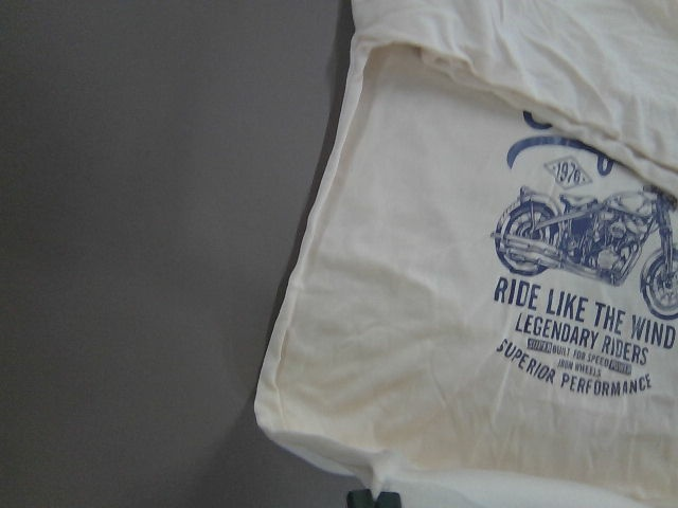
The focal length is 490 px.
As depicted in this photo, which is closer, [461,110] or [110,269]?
[110,269]

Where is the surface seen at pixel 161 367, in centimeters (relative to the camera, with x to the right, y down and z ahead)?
(-9.9, 6.2, 27.3)

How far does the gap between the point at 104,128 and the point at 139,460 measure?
183mm

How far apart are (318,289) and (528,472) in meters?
0.190

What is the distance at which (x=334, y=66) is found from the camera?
11.95 inches

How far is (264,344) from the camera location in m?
0.288

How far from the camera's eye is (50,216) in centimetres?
26.0

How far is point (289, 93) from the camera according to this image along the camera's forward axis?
29.6 cm

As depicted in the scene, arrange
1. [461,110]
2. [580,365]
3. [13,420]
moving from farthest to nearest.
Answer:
1. [580,365]
2. [461,110]
3. [13,420]

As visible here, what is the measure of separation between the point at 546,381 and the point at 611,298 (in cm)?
8.0

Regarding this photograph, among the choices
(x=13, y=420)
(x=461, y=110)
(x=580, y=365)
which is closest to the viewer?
(x=13, y=420)

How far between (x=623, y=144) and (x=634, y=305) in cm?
11.7

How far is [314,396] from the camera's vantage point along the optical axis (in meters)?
0.296

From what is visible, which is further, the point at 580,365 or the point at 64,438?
the point at 580,365

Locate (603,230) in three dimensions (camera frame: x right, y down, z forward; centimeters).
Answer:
(18.9, -1.9, 35.3)

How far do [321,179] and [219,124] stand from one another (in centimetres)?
6.7

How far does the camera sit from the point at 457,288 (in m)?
0.321

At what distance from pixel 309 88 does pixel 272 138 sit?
1.53 inches

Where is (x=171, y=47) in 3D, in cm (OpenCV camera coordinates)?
(-9.6, -11.9, 27.9)

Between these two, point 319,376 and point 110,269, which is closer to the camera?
point 110,269

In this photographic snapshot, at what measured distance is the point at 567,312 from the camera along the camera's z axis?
0.344m

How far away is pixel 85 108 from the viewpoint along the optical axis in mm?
267

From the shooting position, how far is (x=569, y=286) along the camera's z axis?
34.5 cm
